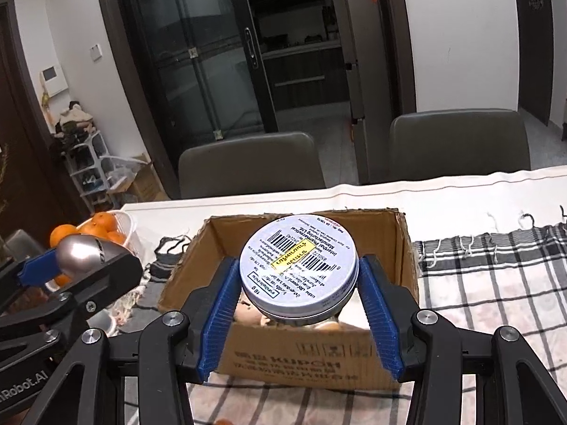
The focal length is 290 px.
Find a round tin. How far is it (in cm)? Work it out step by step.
Pixel: (299, 265)
Edge pixels: (241, 278), (357, 261)
Size in the image = √((357 − 241)² + (278 − 261)²) = 117 px
Real size ≈ 4.5 cm
Depth = focal length × real size / size in the image = 290 × 4.5 / 117 = 11.2 cm
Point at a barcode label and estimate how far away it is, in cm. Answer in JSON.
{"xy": [282, 242], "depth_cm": 11.8}
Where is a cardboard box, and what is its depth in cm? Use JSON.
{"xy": [282, 355], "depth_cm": 21.9}
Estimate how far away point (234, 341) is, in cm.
22.5
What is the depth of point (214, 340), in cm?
7.3
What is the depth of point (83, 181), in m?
1.55
